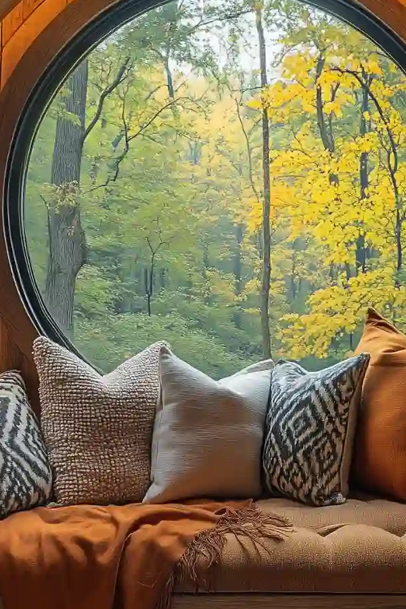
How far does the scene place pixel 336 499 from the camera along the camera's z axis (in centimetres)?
289

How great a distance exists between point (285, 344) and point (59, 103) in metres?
1.23

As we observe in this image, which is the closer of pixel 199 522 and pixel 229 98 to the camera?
pixel 199 522

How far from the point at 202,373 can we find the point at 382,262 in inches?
36.0

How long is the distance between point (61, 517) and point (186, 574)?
0.45 m

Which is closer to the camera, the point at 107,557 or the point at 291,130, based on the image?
the point at 107,557

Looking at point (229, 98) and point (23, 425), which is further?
point (229, 98)

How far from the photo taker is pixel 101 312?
372cm

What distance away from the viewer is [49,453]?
120 inches

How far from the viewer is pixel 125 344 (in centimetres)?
373

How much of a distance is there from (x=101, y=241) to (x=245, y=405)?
3.40ft

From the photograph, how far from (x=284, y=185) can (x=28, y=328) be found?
111cm

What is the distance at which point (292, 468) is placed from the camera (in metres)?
2.93

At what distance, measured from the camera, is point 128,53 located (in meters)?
3.67

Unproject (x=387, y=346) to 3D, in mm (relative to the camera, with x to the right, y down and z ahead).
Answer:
(580, 131, 3062)

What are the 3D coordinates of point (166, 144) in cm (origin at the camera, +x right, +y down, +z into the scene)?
(-14, -61, 375)

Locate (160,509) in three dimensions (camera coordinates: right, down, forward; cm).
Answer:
(-12, 58, 279)

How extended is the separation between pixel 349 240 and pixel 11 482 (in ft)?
5.10

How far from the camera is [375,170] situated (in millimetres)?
3614

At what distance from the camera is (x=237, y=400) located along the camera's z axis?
3.04 metres

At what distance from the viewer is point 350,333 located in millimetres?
3700
